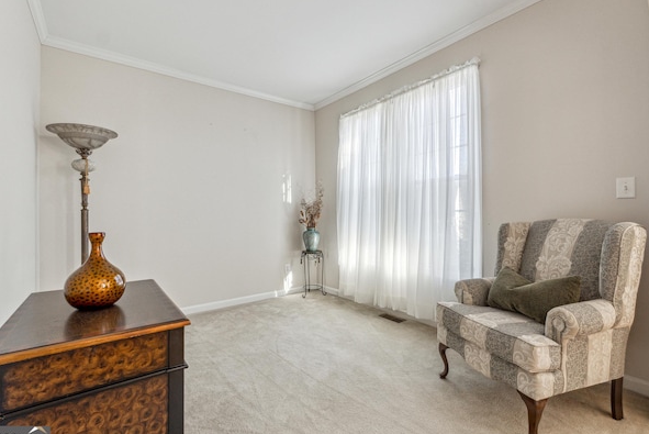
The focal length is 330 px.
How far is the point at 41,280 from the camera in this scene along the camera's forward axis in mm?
2978

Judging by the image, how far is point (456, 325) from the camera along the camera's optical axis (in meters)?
1.95

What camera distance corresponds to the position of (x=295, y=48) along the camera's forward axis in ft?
10.6

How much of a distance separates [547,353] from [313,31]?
2.89 m

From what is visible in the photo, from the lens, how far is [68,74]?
312 cm

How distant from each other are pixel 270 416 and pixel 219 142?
10.1ft

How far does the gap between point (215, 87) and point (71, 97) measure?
4.64ft

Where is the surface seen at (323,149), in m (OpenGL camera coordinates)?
(-0.01, 0.95, -4.68)

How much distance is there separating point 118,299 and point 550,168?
8.99ft

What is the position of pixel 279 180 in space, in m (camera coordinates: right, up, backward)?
(-0.60, 0.49, -4.46)

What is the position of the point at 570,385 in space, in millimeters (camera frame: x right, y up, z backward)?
(1174, -800, -1560)

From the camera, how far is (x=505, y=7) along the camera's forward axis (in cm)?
255

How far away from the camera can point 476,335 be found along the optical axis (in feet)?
5.90

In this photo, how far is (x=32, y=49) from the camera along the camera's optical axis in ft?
8.61

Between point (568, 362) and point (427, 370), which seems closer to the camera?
point (568, 362)

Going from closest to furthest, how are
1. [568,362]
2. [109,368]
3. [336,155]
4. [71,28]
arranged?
[109,368] < [568,362] < [71,28] < [336,155]

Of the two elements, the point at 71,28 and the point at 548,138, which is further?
the point at 71,28

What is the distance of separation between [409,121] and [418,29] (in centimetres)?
82

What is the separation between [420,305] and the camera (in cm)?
318

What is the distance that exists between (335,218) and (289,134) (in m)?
1.32

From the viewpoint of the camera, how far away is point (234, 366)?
8.03 ft

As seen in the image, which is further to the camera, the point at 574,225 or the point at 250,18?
the point at 250,18

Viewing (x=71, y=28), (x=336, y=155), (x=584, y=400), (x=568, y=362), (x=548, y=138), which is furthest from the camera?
(x=336, y=155)
